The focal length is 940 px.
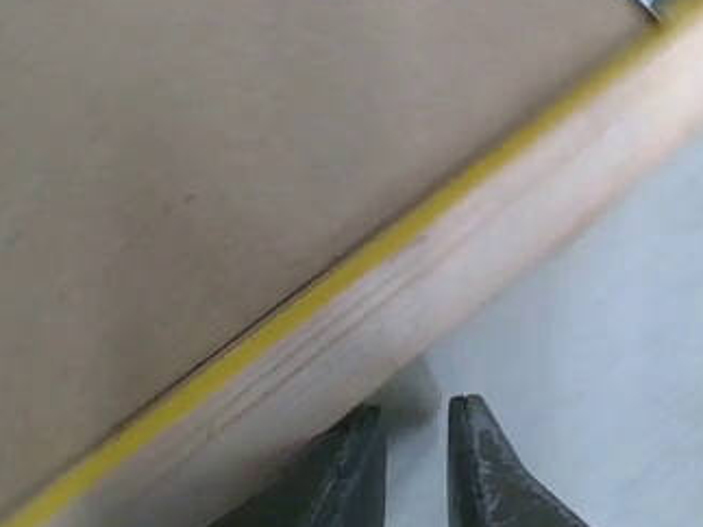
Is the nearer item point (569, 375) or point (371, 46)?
point (371, 46)

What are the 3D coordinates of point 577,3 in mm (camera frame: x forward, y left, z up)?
(144, -36, 41)

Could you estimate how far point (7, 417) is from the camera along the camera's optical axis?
0.124m

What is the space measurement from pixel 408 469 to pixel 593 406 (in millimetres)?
38

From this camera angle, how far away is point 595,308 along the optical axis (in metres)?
0.162

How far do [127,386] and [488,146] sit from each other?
0.206 ft

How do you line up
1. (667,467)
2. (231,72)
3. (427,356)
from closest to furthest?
(231,72) → (427,356) → (667,467)

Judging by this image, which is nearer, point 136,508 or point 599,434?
point 136,508

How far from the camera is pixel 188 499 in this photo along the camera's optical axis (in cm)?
13.8

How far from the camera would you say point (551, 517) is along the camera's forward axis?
0.092 metres

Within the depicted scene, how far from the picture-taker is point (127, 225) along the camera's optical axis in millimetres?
123

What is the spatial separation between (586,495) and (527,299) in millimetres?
41

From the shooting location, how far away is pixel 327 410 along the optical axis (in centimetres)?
14.4

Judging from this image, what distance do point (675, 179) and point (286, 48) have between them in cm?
7.7

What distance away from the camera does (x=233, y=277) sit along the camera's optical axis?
0.424 ft

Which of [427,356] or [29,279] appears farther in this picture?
[427,356]

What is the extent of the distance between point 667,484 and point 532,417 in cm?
3.7

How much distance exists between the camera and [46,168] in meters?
0.120

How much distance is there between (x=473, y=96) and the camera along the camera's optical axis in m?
0.139

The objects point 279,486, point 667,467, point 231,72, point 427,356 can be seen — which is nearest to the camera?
point 279,486

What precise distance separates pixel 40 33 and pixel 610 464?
11.9cm

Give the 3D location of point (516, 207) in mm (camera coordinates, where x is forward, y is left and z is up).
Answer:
(149, -27, 9)

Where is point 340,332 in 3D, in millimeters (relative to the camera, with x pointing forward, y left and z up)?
(142, 1, -10)
